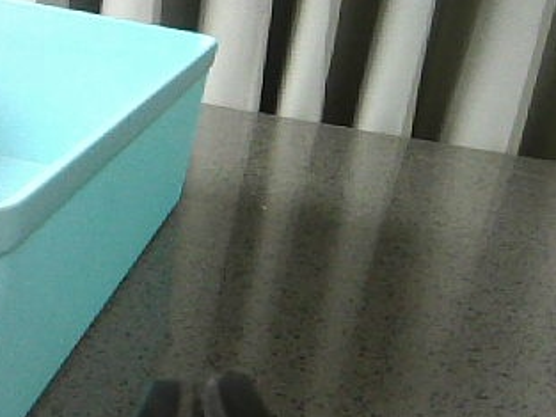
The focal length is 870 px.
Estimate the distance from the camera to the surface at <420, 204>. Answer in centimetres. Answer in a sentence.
Its depth is about 61.4 centimetres.
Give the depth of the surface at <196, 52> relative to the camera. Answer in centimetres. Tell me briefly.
About 46.4 centimetres.
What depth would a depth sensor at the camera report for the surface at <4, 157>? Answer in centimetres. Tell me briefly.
55.1 centimetres, roughly.
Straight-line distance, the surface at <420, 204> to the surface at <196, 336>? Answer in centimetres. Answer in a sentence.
They're about 27.0 centimetres apart.
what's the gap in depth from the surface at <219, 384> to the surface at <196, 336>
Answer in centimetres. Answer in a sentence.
Depth difference is 28.2 centimetres.
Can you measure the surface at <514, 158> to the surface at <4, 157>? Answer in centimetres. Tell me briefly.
Around 42.9 centimetres, point to point.
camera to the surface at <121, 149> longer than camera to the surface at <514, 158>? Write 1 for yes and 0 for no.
0
